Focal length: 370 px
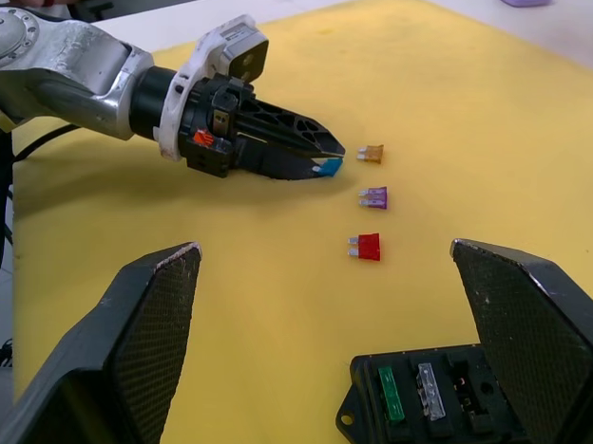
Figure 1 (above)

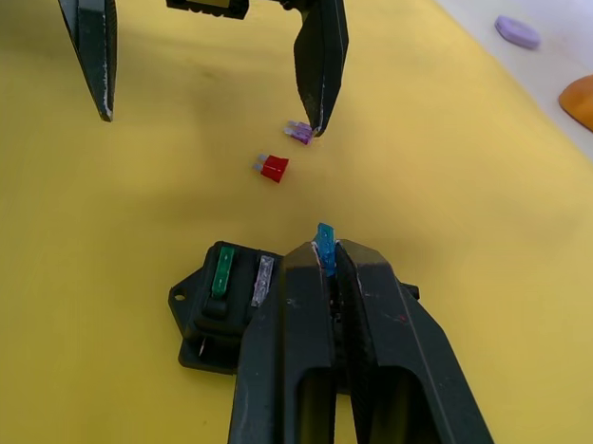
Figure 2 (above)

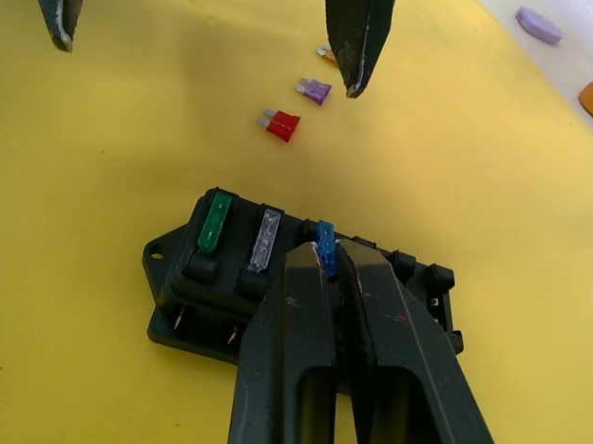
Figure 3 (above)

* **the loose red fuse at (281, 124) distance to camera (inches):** 7.5
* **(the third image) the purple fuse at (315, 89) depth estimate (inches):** 8.7
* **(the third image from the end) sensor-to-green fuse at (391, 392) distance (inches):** 6.3
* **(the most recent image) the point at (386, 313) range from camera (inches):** 2.6
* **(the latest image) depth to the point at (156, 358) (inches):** 4.7
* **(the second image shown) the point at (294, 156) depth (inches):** 9.6
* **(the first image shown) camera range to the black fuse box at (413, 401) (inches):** 6.2
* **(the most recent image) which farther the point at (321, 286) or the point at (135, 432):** point at (135, 432)
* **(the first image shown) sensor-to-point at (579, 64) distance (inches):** 16.0
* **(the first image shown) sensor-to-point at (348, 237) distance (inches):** 9.7
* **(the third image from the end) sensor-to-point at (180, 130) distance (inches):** 9.7
